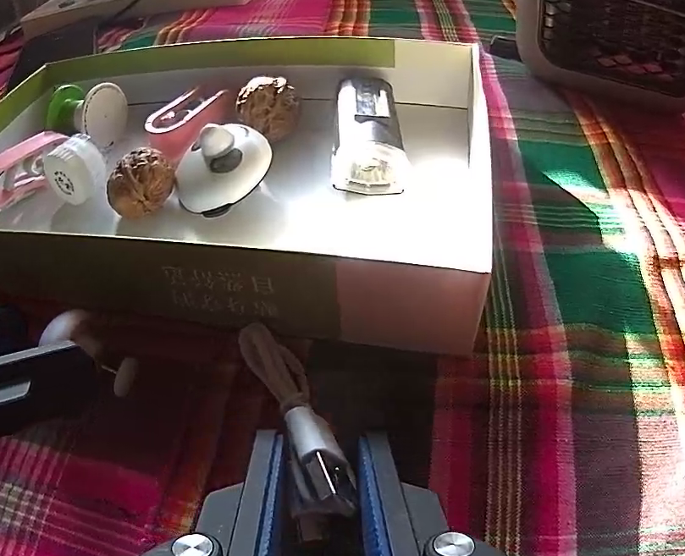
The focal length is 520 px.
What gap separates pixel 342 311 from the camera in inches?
5.55

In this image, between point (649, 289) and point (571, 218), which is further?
point (571, 218)

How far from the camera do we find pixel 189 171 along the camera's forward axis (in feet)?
0.628

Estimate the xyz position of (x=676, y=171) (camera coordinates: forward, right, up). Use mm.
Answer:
(212, 162, 54)

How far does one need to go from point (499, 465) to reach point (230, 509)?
0.236 ft

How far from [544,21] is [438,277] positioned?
0.195m

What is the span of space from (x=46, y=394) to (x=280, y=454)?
0.203 ft

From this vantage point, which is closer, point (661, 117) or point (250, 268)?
point (250, 268)

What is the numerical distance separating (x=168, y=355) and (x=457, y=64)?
0.178m

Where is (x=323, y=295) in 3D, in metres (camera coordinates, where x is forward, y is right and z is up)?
(0.138, -0.005, -0.005)

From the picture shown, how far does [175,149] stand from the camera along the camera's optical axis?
21.7 cm

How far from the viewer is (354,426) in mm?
135

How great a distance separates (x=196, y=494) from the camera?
0.122m

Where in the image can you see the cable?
(316, 441)

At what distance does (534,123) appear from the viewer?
9.37 inches

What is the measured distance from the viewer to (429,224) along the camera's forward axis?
0.186 meters

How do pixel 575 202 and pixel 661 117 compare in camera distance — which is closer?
pixel 575 202

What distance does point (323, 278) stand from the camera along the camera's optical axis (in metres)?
0.133
